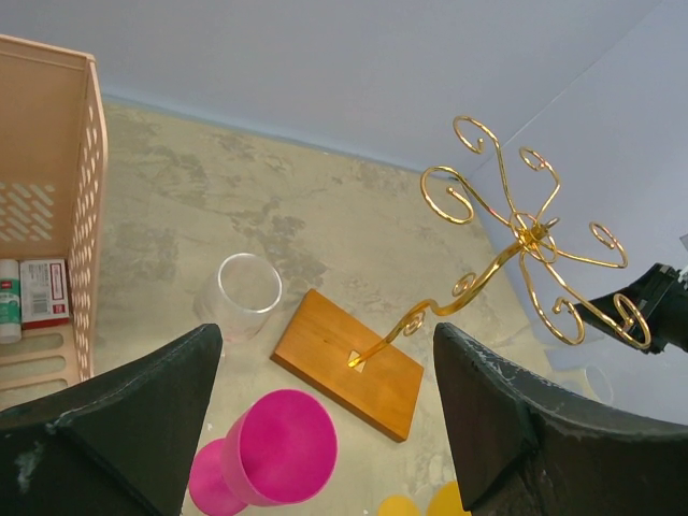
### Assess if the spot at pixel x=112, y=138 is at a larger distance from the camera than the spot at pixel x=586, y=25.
No.

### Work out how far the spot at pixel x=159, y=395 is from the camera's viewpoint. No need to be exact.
Roughly 98 mm.

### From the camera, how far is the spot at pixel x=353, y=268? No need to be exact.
Roughly 692 mm.

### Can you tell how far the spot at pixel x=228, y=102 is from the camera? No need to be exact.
Roughly 710 mm.

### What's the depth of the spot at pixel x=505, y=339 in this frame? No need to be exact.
Roughly 817 mm.

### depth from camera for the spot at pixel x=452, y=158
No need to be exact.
Roughly 1020 mm.

